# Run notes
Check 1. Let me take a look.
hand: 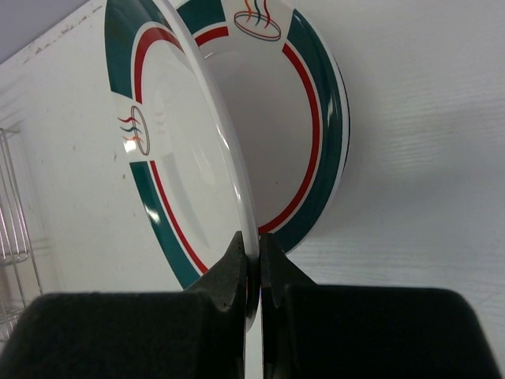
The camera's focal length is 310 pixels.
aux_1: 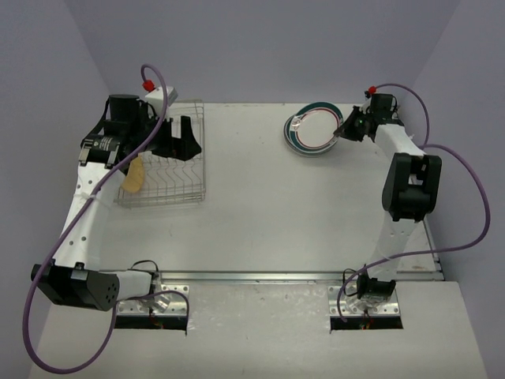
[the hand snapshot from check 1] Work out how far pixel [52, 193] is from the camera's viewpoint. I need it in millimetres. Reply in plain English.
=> From the lens, pixel [52, 193] is about 467 mm away.
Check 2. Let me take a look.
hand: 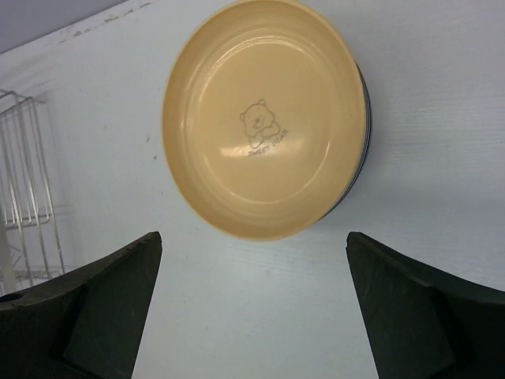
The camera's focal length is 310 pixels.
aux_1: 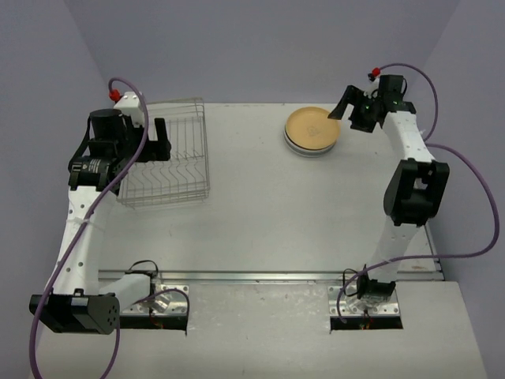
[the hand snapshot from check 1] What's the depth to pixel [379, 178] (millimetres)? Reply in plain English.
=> Along the camera's viewing axis, pixel [379, 178] is 215 mm out.
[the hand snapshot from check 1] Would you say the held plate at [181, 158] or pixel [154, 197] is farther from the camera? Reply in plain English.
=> Measured from the camera, the farther of the held plate at [181, 158] and pixel [154, 197] is pixel [154, 197].
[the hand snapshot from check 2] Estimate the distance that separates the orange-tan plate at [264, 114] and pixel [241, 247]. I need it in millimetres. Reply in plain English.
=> The distance from the orange-tan plate at [264, 114] to pixel [241, 247] is 161 mm.
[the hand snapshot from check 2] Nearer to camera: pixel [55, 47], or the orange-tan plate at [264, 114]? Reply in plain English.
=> Looking at pixel [55, 47] and the orange-tan plate at [264, 114], what sits nearer the lens is the orange-tan plate at [264, 114].
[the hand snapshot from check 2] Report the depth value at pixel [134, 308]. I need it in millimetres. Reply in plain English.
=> Measured from the camera, pixel [134, 308] is 115 mm away.
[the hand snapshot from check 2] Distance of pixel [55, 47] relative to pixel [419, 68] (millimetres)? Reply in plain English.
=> The segment joining pixel [419, 68] and pixel [55, 47] has a length of 532 mm.
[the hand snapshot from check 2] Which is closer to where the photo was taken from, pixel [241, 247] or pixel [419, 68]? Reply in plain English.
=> Of pixel [241, 247] and pixel [419, 68], the camera is closer to pixel [419, 68].
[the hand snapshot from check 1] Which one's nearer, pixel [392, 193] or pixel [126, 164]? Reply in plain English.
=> Pixel [392, 193] and pixel [126, 164] differ in depth, and the closer of them is pixel [392, 193].
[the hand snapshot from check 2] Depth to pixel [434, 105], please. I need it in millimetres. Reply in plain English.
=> Pixel [434, 105] appears at a camera distance of 249 mm.
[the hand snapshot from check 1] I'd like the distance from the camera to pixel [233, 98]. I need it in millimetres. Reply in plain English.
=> Pixel [233, 98] sits 238 mm from the camera.
